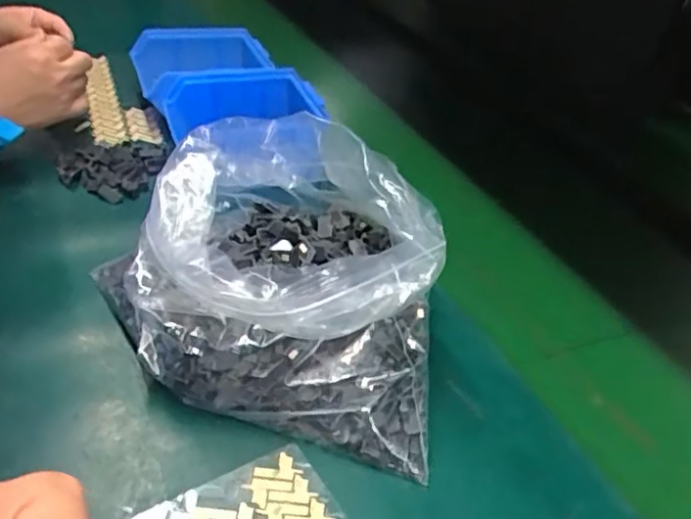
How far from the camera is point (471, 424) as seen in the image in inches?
15.50

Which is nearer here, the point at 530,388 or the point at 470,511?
the point at 470,511

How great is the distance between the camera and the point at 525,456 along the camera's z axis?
377 mm

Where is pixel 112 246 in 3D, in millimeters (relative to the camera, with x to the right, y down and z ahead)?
(-179, -10, 483)

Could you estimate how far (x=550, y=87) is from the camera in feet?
2.723

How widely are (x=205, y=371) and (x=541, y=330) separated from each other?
250 mm

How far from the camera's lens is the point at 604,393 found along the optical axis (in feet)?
1.420

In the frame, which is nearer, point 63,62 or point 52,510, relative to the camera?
point 52,510

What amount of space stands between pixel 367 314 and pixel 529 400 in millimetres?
137

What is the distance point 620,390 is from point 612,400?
0.045 feet

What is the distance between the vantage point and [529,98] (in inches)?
33.63

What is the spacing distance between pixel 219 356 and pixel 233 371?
0.47 inches

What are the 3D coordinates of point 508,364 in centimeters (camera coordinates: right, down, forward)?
(11.3, 7.3, 43.7)

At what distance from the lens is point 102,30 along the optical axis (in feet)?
3.481

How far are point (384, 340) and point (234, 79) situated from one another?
35.8cm

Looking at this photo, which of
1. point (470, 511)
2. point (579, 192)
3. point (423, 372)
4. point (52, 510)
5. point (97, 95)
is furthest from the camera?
point (579, 192)

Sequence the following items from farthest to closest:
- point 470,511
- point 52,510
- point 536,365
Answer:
1. point 536,365
2. point 470,511
3. point 52,510

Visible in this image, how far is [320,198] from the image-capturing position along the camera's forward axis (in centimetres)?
48.0

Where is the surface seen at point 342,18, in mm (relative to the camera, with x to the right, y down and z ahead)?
(-6, -434, 1134)

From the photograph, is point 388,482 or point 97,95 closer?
point 388,482

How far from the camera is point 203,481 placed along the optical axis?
347mm

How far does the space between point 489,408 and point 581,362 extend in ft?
0.299

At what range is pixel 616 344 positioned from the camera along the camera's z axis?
1.584 ft
